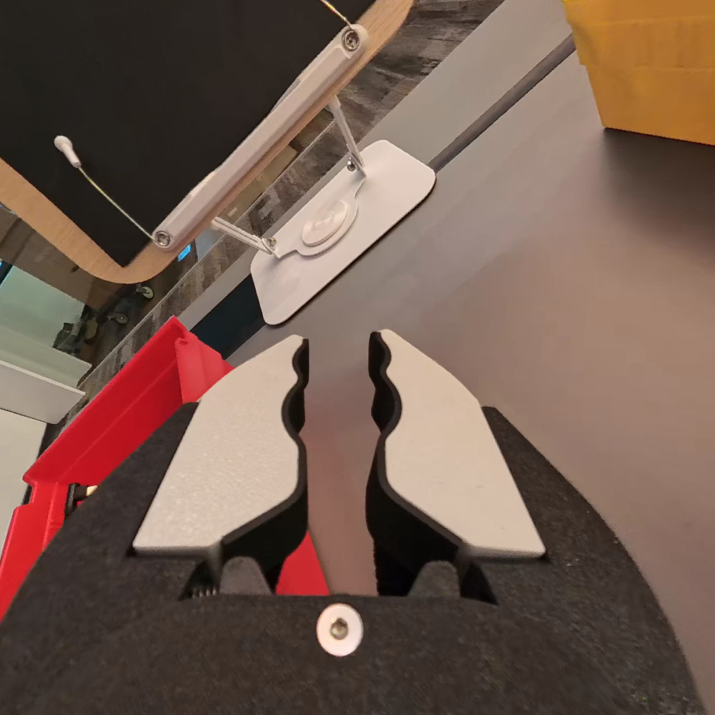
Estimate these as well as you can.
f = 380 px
For pixel 296,118 and pixel 61,347, which is farther from the camera?
A) pixel 296,118 B) pixel 61,347
Answer: B
For pixel 195,562 and pixel 13,536, which is farther from the camera?
A) pixel 13,536 B) pixel 195,562
Answer: A
For pixel 273,496 and pixel 460,335, which is farther from the camera?
A) pixel 273,496 B) pixel 460,335
Answer: B
Check: pixel 145,339 nearer than 230 inches to camera?
A) No B) Yes
Answer: B
